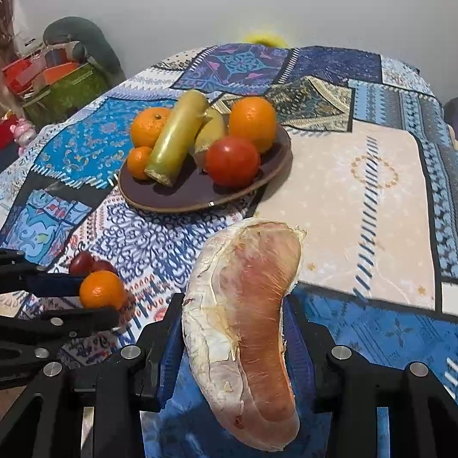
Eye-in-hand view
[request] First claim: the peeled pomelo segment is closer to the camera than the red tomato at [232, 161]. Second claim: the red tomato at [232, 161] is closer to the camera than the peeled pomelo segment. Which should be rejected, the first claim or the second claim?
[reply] the second claim
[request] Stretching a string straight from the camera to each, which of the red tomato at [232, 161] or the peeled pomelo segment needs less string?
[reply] the peeled pomelo segment
